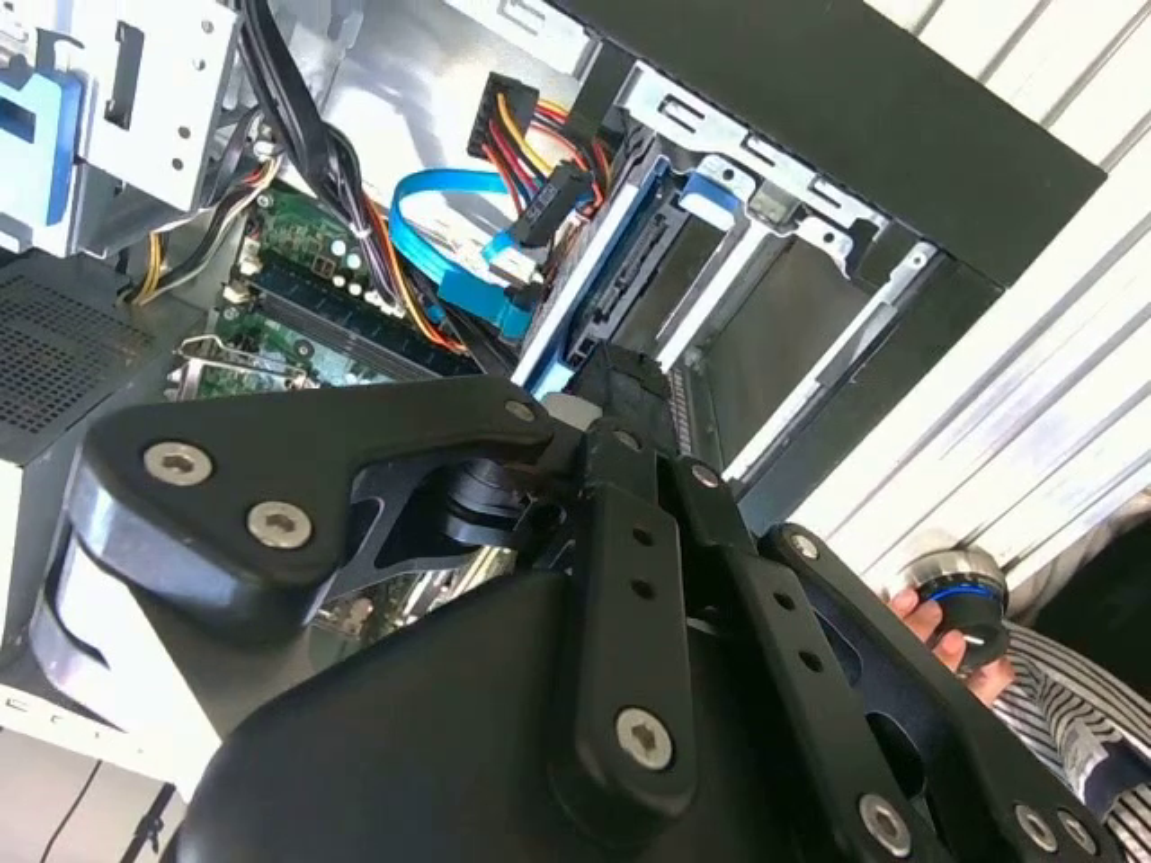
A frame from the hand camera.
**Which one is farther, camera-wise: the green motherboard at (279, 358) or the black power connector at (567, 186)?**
The green motherboard

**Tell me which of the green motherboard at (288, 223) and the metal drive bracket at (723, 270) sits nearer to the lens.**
The metal drive bracket

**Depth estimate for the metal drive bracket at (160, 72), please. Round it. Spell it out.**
Nineteen centimetres

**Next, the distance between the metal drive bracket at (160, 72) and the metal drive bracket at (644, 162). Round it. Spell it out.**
Fourteen centimetres

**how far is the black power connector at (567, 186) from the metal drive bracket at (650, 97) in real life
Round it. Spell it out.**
Three centimetres

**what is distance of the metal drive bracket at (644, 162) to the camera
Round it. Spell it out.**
Twenty-three centimetres

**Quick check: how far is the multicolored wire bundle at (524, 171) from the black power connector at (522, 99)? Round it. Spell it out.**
Two centimetres

